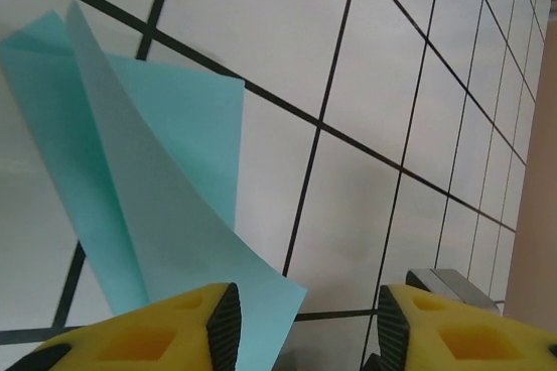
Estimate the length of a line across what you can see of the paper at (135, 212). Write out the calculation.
True size ≈ 6.4 cm
Endpoints: (79, 238), (236, 168)
Size in the image = √((236 - 79)² + (238 - 168)²) = 172 px
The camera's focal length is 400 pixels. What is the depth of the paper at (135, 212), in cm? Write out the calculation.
Distance = focal length · true size / size in the image = 400 · 6.4 / 172 = 14.9 cm
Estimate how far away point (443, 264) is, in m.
0.36
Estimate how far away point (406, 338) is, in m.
0.07
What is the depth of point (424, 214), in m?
0.32
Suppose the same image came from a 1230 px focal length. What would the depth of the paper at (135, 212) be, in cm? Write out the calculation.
Distance = focal length · true size / size in the image = 1230 · 6.4 / 172 = 45.8 cm
